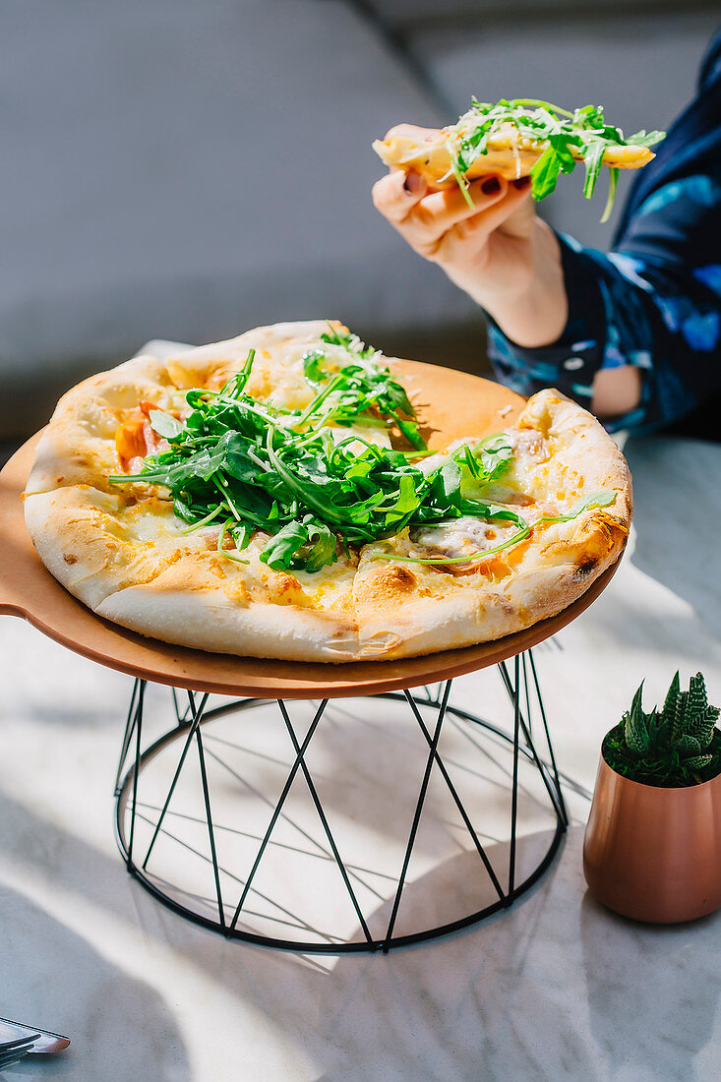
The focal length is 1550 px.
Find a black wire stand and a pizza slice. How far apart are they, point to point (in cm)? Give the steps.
Black wire stand: at (326, 848), depth ≈ 84.3 cm
Pizza slice: at (518, 147), depth ≈ 85.3 cm
Difference in the image plane ≈ 39.9 cm
Depth difference = 85.3 - 84.3 = 1.0 cm
Straight-line distance = √(difference in the image plane² + depth difference²) = √(39.9² + 1.0²) = 39.9 cm
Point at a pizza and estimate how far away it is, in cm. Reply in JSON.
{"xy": [314, 504], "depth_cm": 77.3}
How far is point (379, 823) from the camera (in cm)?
85.7
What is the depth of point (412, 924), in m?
0.794
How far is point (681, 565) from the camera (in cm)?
106.5
